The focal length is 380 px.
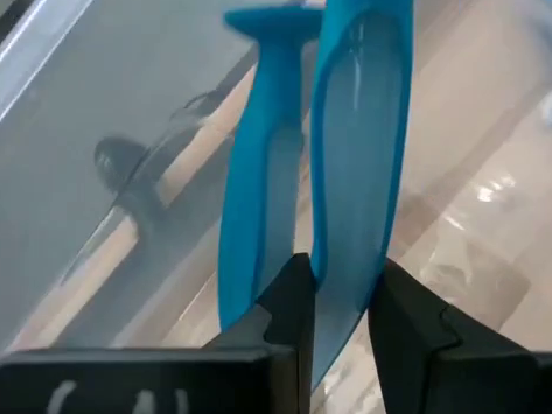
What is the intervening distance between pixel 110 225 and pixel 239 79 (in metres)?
0.117

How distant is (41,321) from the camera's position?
9.67 inches

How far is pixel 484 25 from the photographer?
0.187 meters

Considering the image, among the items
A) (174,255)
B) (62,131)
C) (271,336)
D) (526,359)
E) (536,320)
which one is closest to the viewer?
(526,359)

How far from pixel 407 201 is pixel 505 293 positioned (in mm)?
66

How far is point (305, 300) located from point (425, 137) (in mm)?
147

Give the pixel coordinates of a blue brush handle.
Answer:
(358, 172)

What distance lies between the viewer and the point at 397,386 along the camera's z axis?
0.239 feet

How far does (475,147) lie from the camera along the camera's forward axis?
18.4 centimetres

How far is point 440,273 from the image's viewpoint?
184 mm

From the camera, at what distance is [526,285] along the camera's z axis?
173 mm

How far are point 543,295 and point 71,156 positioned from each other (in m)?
0.280

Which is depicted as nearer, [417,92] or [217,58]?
[417,92]

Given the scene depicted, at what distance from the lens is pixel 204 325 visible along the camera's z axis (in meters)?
0.217

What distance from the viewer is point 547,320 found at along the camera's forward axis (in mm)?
169

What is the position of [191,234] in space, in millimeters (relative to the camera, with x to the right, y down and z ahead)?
(-48, 16, 223)

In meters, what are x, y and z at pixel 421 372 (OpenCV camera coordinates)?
(0.025, 0.028, 0.061)

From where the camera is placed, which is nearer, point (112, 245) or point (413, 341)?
point (413, 341)
